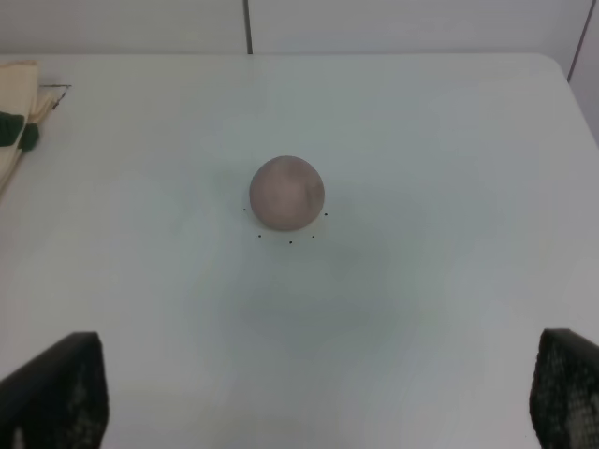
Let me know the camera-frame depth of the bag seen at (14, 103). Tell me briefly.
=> The bag seen at (14, 103) sits 621 mm from the camera.
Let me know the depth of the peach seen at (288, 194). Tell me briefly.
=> The peach seen at (288, 194) sits 475 mm from the camera.
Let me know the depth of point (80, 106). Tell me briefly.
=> Point (80, 106) sits 641 mm from the camera.
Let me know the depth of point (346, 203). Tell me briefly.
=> Point (346, 203) sits 529 mm from the camera.
